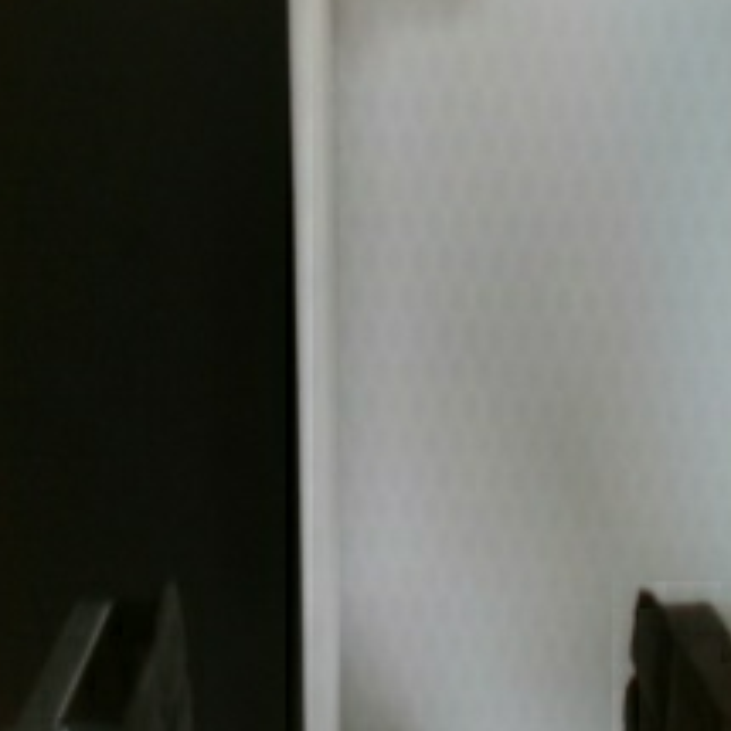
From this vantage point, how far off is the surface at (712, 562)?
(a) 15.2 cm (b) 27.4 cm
a

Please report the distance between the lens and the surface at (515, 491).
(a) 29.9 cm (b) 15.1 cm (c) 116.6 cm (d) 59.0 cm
b

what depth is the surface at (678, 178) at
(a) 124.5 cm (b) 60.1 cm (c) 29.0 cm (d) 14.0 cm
d

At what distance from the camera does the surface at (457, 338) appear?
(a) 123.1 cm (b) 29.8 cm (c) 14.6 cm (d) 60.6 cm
c

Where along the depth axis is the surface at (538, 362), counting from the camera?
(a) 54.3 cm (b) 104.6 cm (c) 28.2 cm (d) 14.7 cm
d

